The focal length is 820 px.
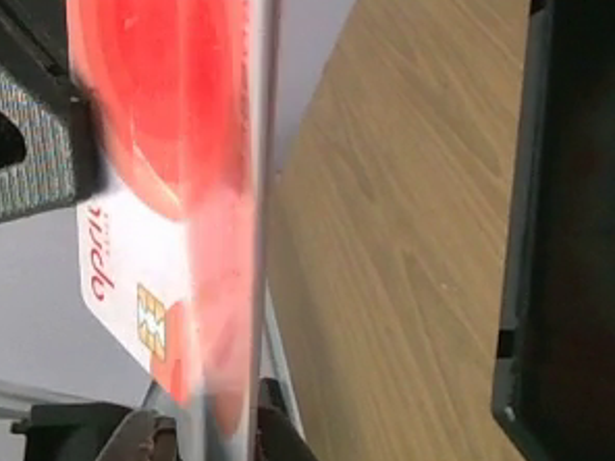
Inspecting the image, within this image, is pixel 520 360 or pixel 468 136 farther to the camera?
pixel 468 136

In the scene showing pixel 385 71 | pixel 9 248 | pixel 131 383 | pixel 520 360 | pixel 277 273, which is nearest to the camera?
pixel 520 360

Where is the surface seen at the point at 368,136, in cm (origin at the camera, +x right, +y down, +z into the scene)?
(3.5, -5.7, 48.9)

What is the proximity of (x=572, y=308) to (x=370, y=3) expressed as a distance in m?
0.369

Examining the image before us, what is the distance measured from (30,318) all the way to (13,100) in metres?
0.664

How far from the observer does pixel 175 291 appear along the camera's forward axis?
0.118 m

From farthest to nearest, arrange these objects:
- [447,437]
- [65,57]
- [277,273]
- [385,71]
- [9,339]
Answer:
[9,339]
[277,273]
[385,71]
[447,437]
[65,57]

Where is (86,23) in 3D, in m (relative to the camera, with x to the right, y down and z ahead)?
(-0.033, -0.031, 0.117)

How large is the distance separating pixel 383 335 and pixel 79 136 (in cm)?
31.2

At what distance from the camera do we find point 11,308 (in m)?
0.739

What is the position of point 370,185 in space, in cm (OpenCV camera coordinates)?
(3.5, -2.6, 47.2)

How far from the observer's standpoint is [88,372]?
80.2 cm

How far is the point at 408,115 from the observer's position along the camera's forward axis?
1.466 ft

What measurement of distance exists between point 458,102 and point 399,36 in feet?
0.315

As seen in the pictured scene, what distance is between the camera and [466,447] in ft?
1.113

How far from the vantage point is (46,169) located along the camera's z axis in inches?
5.13

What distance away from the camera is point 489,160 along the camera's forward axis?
1.203ft

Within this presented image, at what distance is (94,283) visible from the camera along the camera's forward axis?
5.61 inches

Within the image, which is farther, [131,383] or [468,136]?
[131,383]

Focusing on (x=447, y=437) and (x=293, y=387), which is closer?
(x=447, y=437)

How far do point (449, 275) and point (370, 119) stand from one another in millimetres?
145

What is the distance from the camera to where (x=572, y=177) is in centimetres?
20.7

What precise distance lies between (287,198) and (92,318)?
275 millimetres
